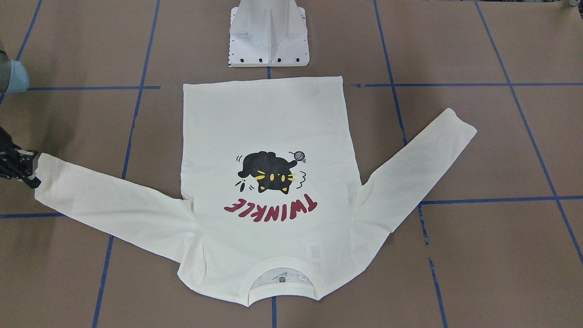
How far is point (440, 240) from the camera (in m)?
0.817
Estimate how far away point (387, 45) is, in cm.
109.2
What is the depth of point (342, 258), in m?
0.782
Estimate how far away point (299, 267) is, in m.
0.772
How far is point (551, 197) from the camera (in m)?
0.885
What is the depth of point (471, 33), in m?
1.138
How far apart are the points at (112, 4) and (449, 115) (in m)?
1.209
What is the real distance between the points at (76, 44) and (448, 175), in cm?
122.9
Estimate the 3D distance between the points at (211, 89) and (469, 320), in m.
0.934
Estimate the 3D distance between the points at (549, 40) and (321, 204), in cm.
107.4
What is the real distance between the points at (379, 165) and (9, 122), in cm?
106.3
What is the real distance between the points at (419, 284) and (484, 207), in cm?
29.3
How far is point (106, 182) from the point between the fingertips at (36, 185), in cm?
14.8
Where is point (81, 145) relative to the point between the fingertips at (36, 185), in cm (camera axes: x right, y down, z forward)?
3.7, -10.7, 11.2
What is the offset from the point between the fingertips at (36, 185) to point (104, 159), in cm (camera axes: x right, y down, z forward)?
10.8, -6.7, 10.2
